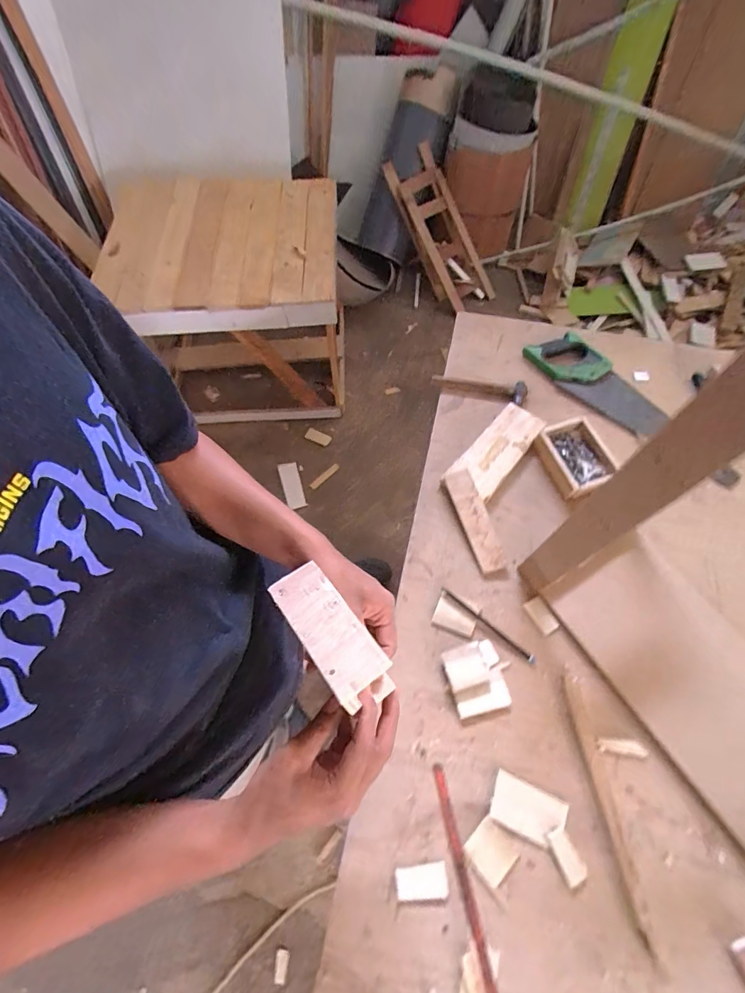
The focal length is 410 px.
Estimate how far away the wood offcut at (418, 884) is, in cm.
48.8
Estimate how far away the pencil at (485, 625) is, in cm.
61.9
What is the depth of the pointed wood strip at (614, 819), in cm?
52.7
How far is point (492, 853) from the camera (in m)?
0.498
